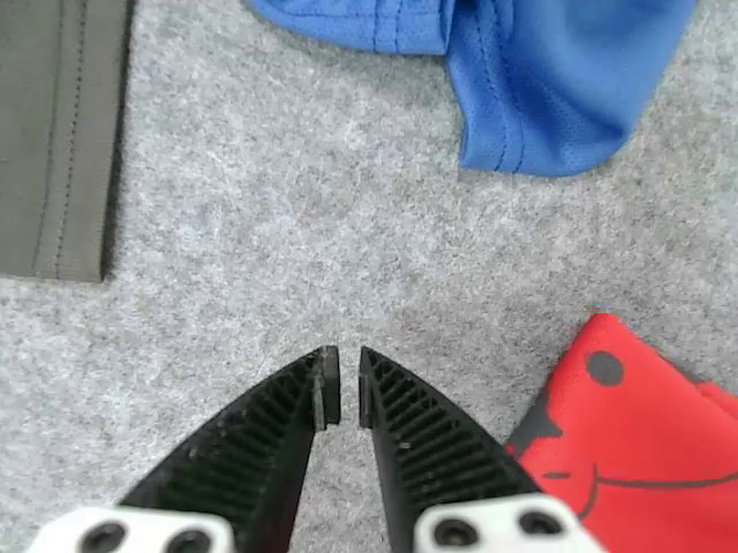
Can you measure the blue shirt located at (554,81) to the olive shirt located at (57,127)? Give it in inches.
My estimate is 5.2 in.
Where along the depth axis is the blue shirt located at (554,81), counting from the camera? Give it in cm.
The camera is 13.4 cm from the blue shirt located at (554,81).
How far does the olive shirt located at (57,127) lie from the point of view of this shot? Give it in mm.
Approximately 144 mm.
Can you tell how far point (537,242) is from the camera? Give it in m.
The depth is 0.159 m.
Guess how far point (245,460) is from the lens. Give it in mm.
That's 90 mm.
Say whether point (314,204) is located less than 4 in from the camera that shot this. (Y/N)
N.
